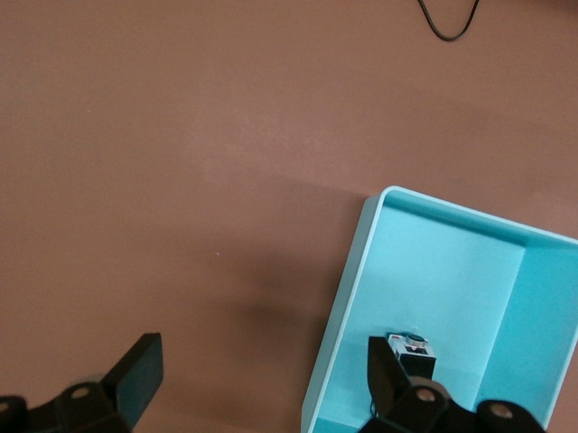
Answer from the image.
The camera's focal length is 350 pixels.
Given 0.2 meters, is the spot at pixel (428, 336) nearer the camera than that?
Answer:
no
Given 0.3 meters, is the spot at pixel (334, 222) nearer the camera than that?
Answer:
no
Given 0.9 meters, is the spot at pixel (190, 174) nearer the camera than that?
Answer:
yes
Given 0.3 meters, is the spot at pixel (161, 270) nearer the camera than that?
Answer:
no
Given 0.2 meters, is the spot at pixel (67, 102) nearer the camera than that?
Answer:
no
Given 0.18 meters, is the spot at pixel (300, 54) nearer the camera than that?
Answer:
no
